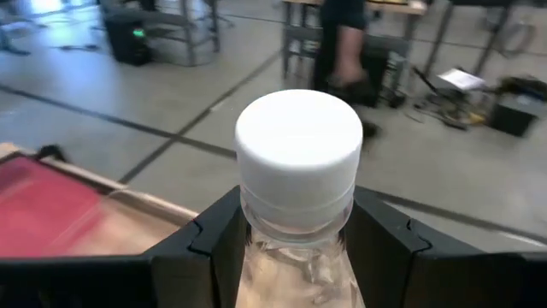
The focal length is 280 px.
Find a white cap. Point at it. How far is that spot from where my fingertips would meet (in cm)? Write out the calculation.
Where the fingertips would meet: at (299, 199), depth ≈ 10.9 cm
White cap: at (299, 127), depth ≈ 6.7 cm
Ahead = object depth - fingertip depth = 6.7 - 10.9 = -4.2 cm
Right of the fingertips ≈ -0.4 cm
Down from the fingertips ≈ -2.4 cm
Straight-line distance = √(ahead² + right² + down²) = √((-4.2)² + (-0.4)² + (-2.4)²) = 4.9 cm
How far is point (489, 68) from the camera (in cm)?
320.3
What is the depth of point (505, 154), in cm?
220.1
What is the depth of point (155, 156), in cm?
206.4
